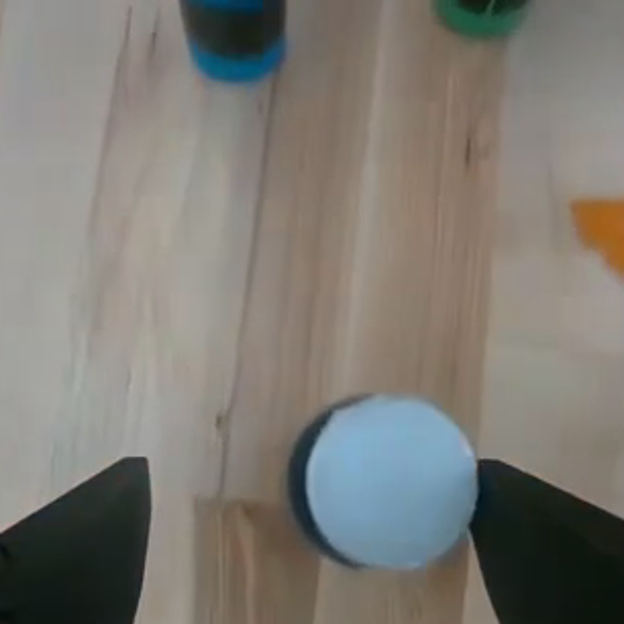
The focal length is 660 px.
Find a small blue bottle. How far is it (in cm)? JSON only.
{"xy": [219, 39], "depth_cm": 20.4}
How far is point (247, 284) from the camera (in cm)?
21.3
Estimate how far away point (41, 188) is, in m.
0.22
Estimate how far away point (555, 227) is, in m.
0.21
